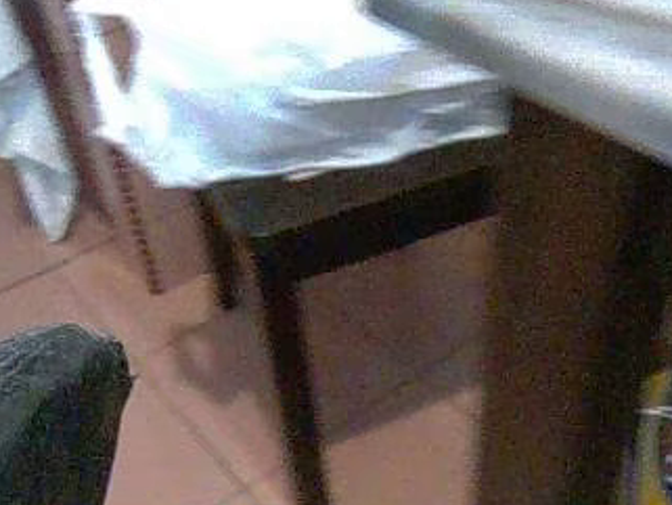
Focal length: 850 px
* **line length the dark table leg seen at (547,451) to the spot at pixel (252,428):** 66.5 cm
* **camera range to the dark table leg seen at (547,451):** 40.6 cm
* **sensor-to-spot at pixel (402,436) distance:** 100.1 cm
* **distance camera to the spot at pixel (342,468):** 97.5 cm
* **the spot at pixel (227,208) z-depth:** 70.3 cm
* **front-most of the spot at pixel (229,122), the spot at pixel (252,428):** The spot at pixel (229,122)
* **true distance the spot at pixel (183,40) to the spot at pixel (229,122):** 7.0 cm
